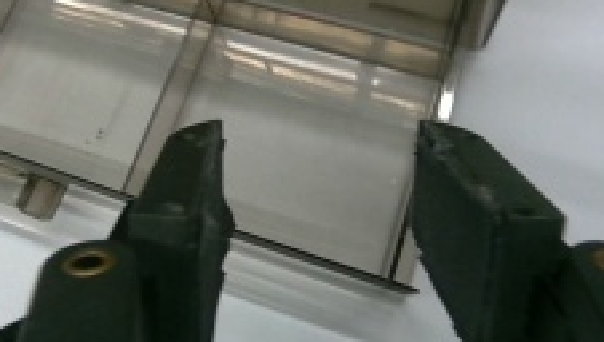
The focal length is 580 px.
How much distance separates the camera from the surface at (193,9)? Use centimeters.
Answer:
roughly 18.9cm
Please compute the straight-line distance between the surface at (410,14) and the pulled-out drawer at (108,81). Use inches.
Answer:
roughly 3.9in
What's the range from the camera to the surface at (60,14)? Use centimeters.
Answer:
roughly 19.2cm
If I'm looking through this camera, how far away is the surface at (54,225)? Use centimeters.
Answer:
roughly 17.0cm
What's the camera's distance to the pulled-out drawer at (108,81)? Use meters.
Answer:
roughly 0.183m
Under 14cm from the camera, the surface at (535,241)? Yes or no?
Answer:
yes
